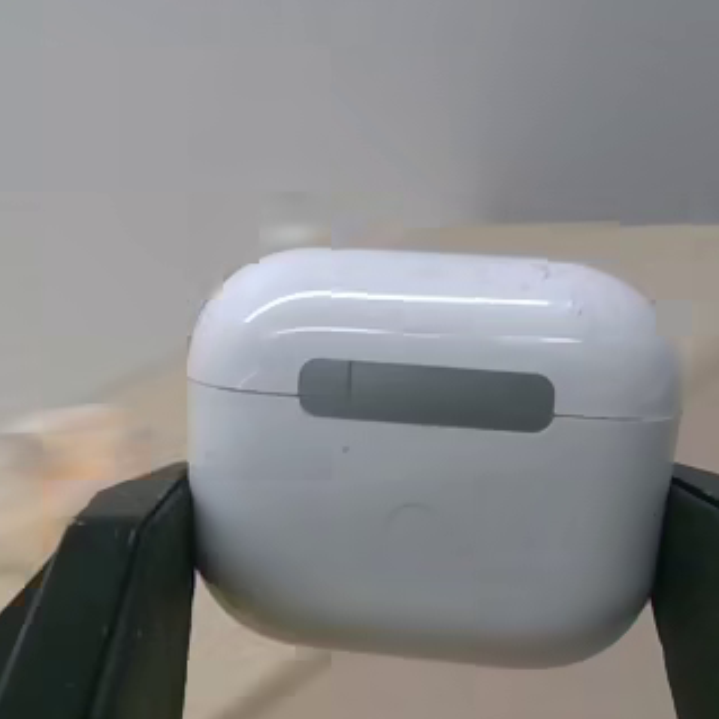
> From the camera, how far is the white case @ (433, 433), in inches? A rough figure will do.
Approx. 3 inches
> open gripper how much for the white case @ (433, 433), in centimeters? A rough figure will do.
Approx. 5 centimeters
